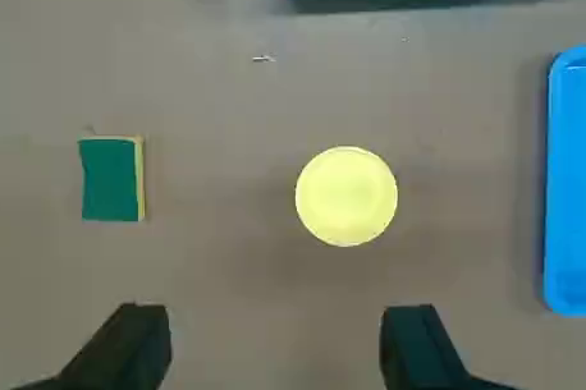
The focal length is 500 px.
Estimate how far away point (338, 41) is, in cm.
59.1
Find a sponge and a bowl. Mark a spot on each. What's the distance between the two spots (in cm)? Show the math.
Sponge: pixel (110, 178), depth ≈ 61.4 cm
Bowl: pixel (346, 197), depth ≈ 60.0 cm
Offset in the image plane ≈ 29.2 cm
Depth offset = 61.4 - 60.0 = 1.4 cm
Distance = √(offset in the image plane² + depth offset²) = √(29.2² + 1.4²) = 29.2 cm
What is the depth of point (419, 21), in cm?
58.7
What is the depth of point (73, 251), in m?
0.634
